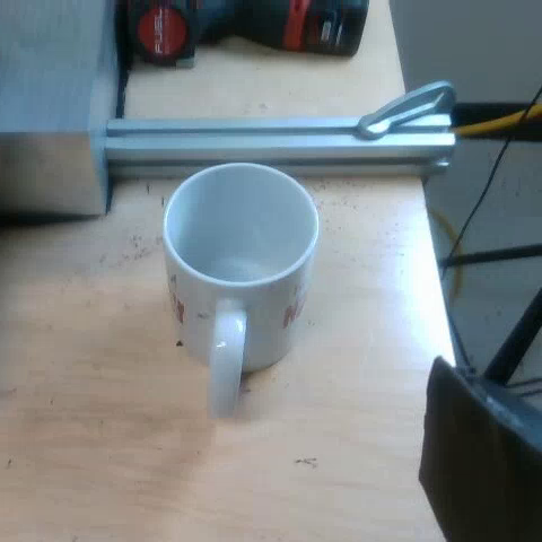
Determine whether the white ceramic mug is narrower than 10 centimeters.
A: Yes
B: No
Answer:
A
Check the length of the white ceramic mug.
A: 23.3 centimeters
B: 12.2 centimeters
C: 6.4 centimeters
Answer:
B
Estimate depth: the wooden bench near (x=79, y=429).
A: 21.3 centimeters
B: 73.7 centimeters
C: 39.7 centimeters
Answer:
C
